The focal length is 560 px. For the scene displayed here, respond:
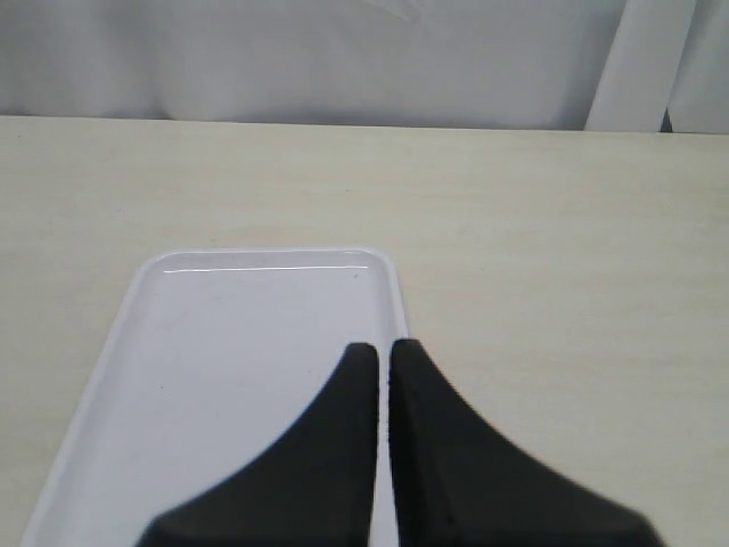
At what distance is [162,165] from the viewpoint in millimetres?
595

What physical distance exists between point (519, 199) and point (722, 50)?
29.4 cm

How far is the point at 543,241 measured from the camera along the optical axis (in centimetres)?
49.8

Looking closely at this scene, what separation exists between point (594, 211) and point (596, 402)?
0.804 feet

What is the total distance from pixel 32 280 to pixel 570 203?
0.477 m

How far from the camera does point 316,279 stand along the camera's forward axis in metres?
0.442

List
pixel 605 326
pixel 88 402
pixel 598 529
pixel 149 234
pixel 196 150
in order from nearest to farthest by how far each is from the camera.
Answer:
pixel 598 529, pixel 88 402, pixel 605 326, pixel 149 234, pixel 196 150

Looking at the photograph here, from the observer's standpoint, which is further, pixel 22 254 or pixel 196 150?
pixel 196 150

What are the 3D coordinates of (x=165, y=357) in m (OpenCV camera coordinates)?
(-0.130, 0.070, 0.372)

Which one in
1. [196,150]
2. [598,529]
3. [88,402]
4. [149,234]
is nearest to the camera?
[598,529]

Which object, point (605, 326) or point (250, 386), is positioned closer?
point (250, 386)

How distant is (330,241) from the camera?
1.602ft

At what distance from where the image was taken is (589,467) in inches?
12.39

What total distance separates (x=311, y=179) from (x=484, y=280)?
0.224m

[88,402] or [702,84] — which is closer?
[88,402]

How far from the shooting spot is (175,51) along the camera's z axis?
654mm

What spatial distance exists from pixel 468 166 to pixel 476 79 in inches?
5.11

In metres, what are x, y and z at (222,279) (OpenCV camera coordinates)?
(-0.110, 0.022, 0.439)

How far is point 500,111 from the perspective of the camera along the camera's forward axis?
0.700 metres

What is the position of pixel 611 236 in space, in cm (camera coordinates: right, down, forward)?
(22.3, -1.3, 50.8)

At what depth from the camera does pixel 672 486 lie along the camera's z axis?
30.7cm

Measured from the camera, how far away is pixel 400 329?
0.387 m

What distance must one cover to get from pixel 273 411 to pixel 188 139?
41.3cm
